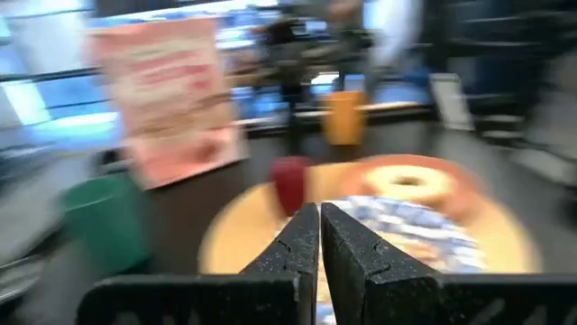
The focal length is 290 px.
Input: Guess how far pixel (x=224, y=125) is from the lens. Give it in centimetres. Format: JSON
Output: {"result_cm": 59.3}
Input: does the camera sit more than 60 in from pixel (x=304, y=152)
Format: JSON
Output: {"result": false}
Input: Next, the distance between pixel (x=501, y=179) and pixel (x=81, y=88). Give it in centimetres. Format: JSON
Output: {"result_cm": 440.6}
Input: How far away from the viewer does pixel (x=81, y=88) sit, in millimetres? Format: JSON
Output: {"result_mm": 3587}
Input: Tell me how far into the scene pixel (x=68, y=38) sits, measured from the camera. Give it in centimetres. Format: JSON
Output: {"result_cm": 354.9}
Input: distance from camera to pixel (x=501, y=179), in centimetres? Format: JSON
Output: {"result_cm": 44.3}
